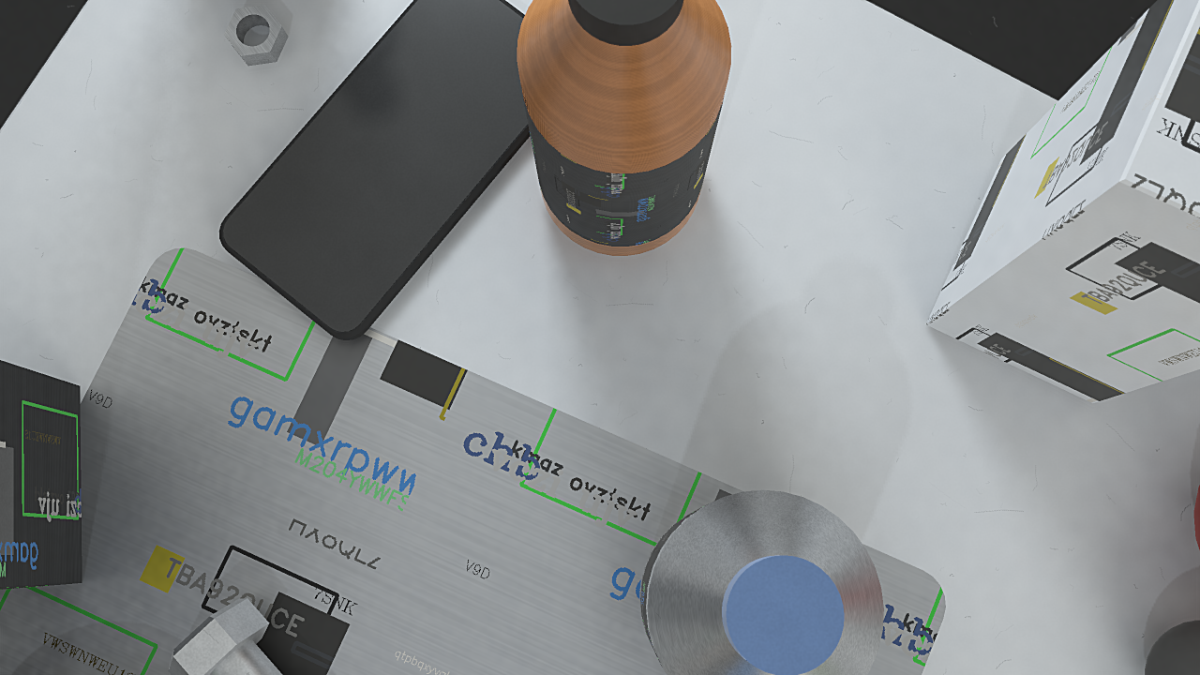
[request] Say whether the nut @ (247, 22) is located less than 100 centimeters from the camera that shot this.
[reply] Yes
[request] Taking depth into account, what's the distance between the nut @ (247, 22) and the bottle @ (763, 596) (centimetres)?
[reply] Approximately 31 centimeters.
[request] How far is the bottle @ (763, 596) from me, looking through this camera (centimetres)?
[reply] It's about 33 centimeters away.
